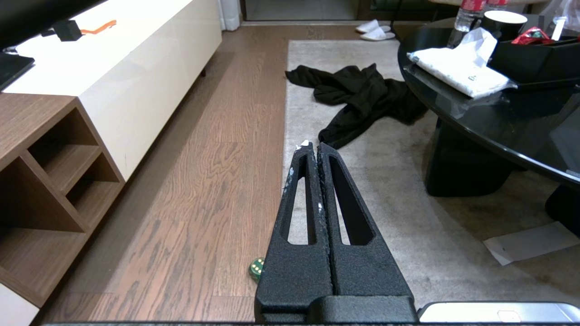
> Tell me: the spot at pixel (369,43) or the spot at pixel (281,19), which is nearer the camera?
The spot at pixel (369,43).
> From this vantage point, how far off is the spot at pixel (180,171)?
Approx. 1082 mm.
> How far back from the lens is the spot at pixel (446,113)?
Approx. 576 mm.
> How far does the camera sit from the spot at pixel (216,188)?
Approx. 1019 mm.
